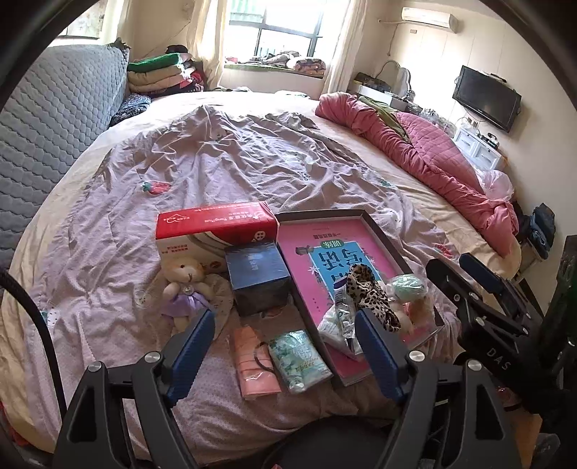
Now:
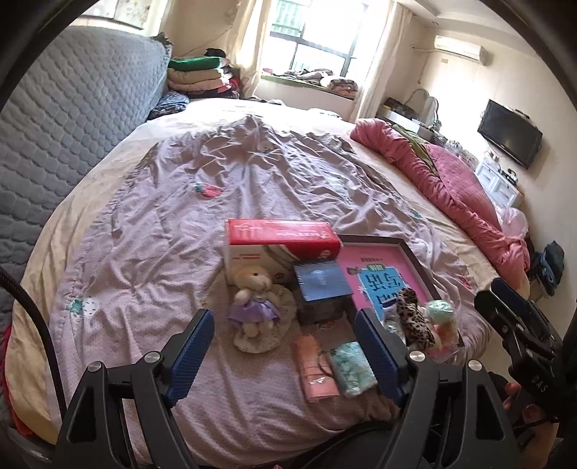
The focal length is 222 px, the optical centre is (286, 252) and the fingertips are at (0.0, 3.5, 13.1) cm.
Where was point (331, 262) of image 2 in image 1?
[269, 243]
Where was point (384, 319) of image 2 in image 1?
[335, 302]
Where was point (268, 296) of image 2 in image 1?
[197, 287]
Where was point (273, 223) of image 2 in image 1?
[205, 210]
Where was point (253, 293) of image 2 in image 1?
[181, 286]
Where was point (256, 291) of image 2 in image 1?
[183, 284]
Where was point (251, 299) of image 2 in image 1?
[179, 293]
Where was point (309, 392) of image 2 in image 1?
[245, 389]
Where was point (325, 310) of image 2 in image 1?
[261, 297]
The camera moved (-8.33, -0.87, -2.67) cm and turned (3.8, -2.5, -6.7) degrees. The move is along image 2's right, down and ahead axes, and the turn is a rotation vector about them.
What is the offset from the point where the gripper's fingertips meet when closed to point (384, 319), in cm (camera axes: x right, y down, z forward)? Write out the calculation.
In image 1: (335, 302)
Lens distortion: too large to triangulate
Depth by eye ≈ 31.1 cm
Right of the camera ≈ 15.3 cm
Down from the camera ≈ 10.4 cm
From the fingertips = (right, down, depth) - fingertips = (15.3, 10.4, 31.1) - (0.0, 3.5, 13.1) = (15.3, 6.9, 18.0) cm
Between the fingers? no
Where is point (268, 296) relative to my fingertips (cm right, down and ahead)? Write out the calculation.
In image 1: (197, 287)
Lens distortion: too large to triangulate
Depth by eye ≈ 29.6 cm
Right of the camera = (x - centre x) × depth / focal length = (268 - 286) × 29.6 / 222 = -2.4 cm
Down from the camera = (y - centre y) × depth / focal length = (296 - 252) × 29.6 / 222 = 5.9 cm
From the fingertips = (right, down, depth) - fingertips = (-2.4, 5.9, 29.6) - (0.0, 3.5, 13.1) = (-2.4, 2.4, 16.5) cm
Between the fingers? no
